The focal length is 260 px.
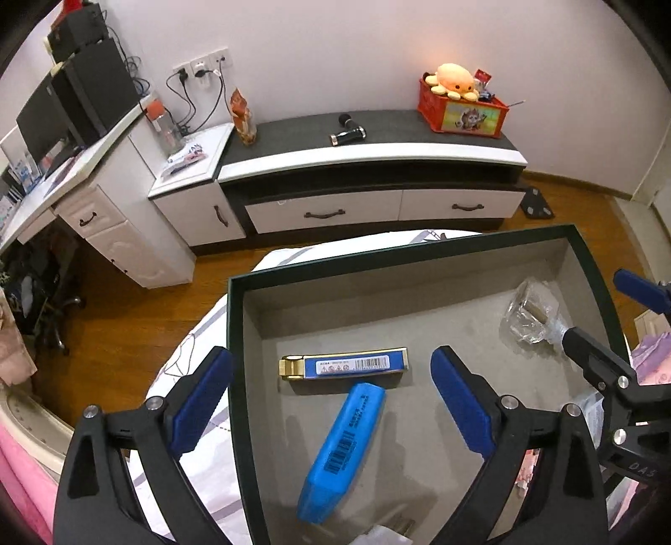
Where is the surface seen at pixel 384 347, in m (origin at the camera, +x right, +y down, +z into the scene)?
(0.038, 0.049, 0.170)

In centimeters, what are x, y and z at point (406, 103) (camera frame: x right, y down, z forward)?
(32.6, -73.1, 87.9)

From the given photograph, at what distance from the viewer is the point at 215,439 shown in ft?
0.486

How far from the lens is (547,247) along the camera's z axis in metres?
0.162

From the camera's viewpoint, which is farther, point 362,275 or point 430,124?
point 430,124

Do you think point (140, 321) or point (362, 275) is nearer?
point (362, 275)

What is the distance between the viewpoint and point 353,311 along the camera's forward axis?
0.182 meters

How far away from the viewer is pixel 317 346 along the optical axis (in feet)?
0.572

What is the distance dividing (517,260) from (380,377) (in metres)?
0.146

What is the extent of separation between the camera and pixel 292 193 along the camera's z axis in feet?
2.837

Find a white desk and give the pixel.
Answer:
(97, 197)

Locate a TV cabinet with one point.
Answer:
(369, 168)

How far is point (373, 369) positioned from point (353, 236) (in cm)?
97.9

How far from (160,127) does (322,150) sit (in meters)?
0.668

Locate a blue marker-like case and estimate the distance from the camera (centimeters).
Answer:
(344, 449), 12.7 centimeters

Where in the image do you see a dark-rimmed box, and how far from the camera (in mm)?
[403, 254], 152 mm

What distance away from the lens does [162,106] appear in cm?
69.3

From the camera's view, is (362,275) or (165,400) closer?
(165,400)

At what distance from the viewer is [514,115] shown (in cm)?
84.9

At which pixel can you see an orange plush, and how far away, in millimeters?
[454, 79], 614 millimeters

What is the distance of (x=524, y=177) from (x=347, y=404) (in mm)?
1730

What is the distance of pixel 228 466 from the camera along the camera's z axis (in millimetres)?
137
